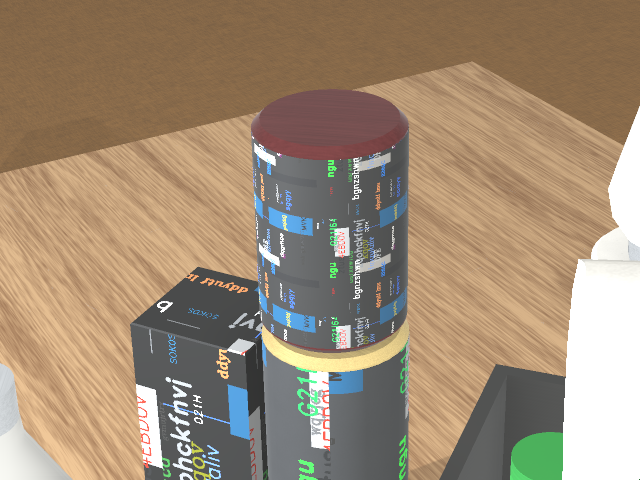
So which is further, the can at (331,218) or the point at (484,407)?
point at (484,407)
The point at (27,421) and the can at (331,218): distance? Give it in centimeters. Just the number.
45
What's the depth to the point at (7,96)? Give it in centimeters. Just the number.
367
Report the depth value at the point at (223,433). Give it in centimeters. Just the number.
78
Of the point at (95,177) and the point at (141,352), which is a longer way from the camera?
point at (95,177)
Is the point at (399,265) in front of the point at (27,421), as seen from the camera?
Yes.
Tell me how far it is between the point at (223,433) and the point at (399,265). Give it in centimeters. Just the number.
15
